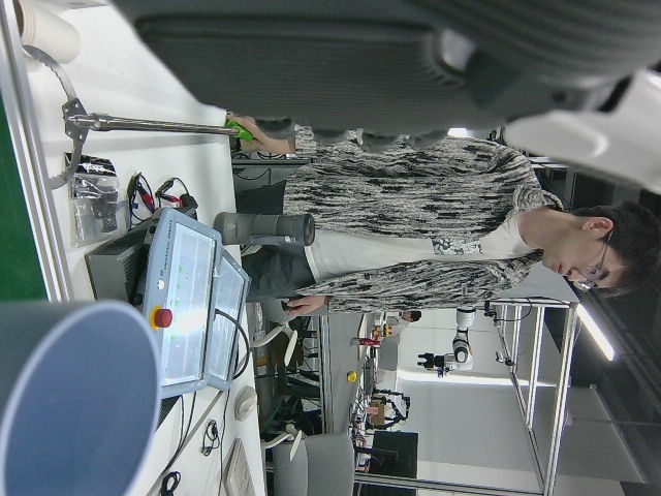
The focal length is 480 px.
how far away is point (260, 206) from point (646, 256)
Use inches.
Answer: Best guess: 35.4 inches.
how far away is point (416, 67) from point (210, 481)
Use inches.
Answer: Best guess: 45.9 inches.
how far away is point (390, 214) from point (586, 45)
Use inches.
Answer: Best guess: 43.9 inches.
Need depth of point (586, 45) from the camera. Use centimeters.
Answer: Depth: 6.7 centimeters.
